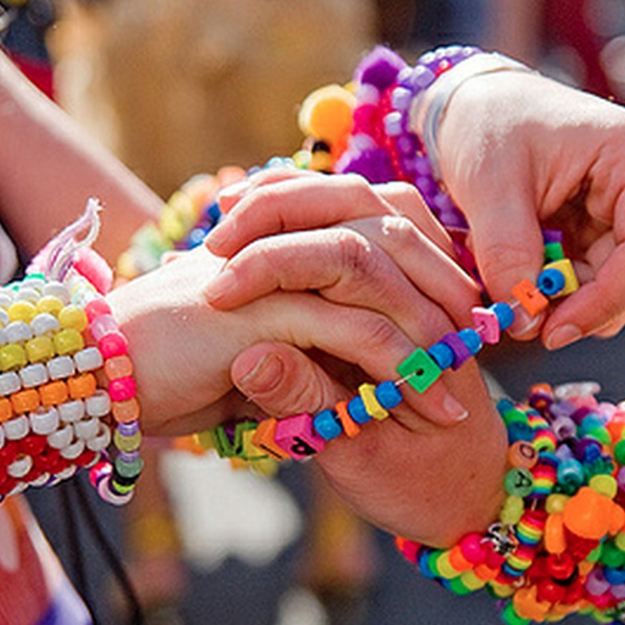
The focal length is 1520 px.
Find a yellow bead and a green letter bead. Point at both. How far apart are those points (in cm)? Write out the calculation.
Yellow bead: at (372, 402), depth: about 42.5 cm
Green letter bead: at (420, 370), depth: about 42.4 cm
Gap across the image: about 1.6 cm
Depth gap = 42.5 - 42.4 = 0.1 cm
Straight-line distance = sqrt(gap across the image^2 + depth gap^2) = sqrt(1.6^2 + 0.1^2) = 1.6 cm
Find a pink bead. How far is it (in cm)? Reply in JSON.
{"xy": [298, 436], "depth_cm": 43.1}
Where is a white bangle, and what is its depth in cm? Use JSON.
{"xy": [444, 94], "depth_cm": 49.1}
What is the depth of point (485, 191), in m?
0.46
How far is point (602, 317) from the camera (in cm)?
44.6
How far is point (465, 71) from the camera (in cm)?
49.5
